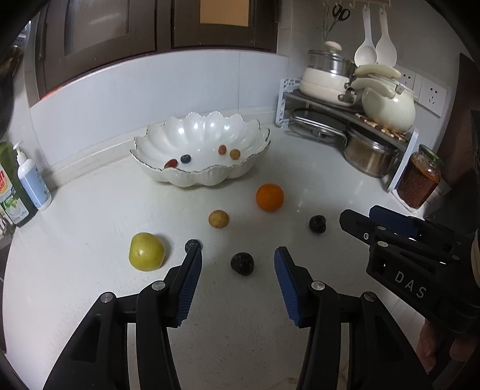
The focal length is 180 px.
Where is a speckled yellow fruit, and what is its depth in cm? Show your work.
Pixel: (217, 218)
Opposite edges: (208, 219), (229, 219)
Apparent size = 229 - 208 = 21 px
Physical size ≈ 2.8 cm
Depth = focal length · physical size / apparent size = 180 · 2.8 / 21 = 24.0 cm
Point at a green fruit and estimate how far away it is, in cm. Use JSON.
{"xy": [147, 249], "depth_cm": 18.6}
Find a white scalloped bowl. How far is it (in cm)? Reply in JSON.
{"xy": [197, 136], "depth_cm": 44.6}
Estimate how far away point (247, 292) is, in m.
0.196
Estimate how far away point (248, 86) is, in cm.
47.4
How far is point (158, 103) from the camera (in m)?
0.387
